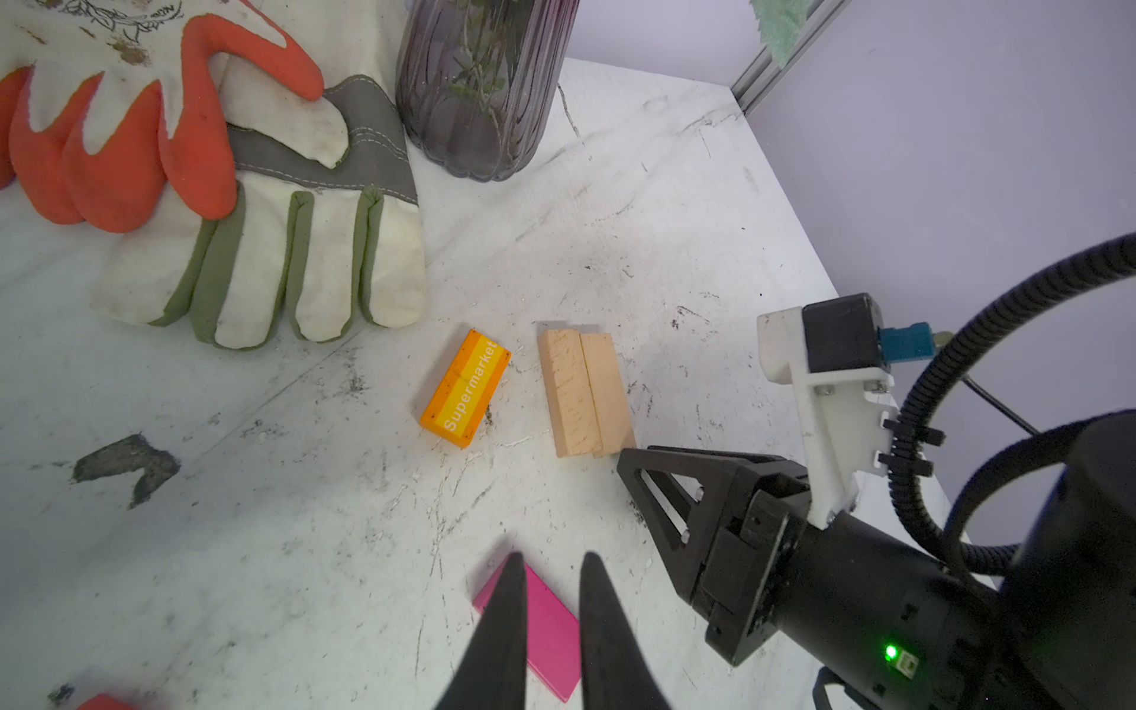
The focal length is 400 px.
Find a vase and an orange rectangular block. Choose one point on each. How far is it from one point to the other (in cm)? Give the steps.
Vase: at (483, 50), depth ~ 22.4 cm
Orange rectangular block: at (455, 410), depth ~ 21.6 cm
Gap in the image plane ~ 18.8 cm
Depth gap = 22.4 - 21.6 = 0.8 cm
Total distance = sqrt(gap in the image plane**2 + depth gap**2) = sqrt(18.8**2 + 0.8**2) = 18.8 cm
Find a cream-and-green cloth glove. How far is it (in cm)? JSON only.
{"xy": [317, 242], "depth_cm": 21.8}
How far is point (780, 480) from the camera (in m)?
0.184
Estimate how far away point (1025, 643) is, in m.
0.115
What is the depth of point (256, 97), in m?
0.230
